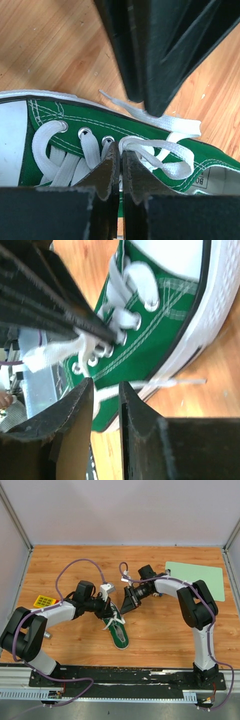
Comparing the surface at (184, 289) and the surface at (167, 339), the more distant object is the surface at (167, 339).
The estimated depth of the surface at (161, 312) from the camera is 14.2 cm.
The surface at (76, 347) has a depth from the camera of 16.0 cm.
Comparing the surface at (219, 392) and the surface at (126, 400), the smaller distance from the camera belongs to the surface at (126, 400).
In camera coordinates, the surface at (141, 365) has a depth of 16.9 cm.
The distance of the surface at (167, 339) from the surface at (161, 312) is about 1.8 cm.
